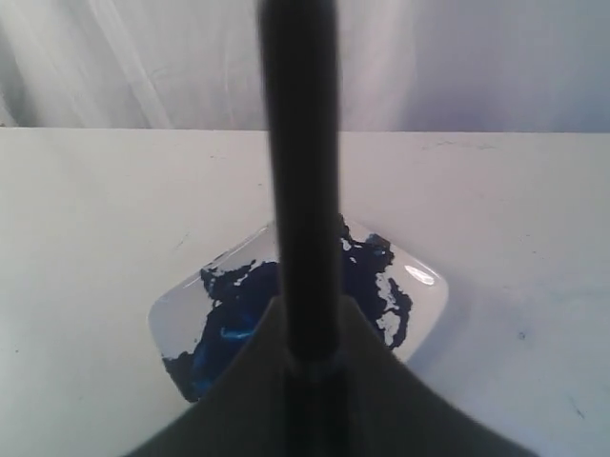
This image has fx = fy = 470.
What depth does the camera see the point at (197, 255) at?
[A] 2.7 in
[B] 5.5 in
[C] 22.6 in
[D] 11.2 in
[C]
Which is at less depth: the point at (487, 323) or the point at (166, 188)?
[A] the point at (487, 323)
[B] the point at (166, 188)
[A]
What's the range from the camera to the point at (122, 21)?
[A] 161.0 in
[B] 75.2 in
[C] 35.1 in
[C]
